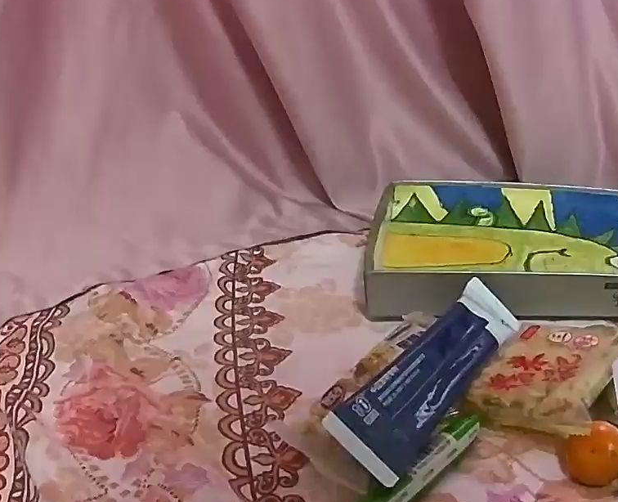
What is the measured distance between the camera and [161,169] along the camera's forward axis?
63.1 cm

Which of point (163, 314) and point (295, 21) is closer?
point (163, 314)

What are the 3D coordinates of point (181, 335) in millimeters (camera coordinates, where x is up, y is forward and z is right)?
(-58, 428, -92)

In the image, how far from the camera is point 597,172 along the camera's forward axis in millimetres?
636

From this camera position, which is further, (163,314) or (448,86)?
(448,86)

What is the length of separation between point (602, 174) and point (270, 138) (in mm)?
373

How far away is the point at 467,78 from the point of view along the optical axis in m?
0.641

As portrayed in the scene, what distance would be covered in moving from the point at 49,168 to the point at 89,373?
291 mm

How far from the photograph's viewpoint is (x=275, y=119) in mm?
637

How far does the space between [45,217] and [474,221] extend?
438 mm

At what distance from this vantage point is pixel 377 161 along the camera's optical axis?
2.175 ft

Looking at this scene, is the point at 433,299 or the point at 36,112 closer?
the point at 433,299

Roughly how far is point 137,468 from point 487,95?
1.707ft

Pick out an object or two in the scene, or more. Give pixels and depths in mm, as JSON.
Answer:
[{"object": "small tangerine", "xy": [597, 453], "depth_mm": 267}, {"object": "floral bedspread", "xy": [94, 441], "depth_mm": 328}, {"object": "pink curtain", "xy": [176, 64], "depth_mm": 637}, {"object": "biscuit packet", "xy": [544, 379], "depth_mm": 310}, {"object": "dark blue tube", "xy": [421, 383], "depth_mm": 308}, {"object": "shallow grey tray", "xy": [565, 296], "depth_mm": 401}]

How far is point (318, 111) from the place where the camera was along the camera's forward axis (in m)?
0.628

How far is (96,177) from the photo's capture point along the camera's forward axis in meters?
0.606

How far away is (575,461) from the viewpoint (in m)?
0.271

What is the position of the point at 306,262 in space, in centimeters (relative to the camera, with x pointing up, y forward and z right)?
(-0.9, 52.9, -0.2)
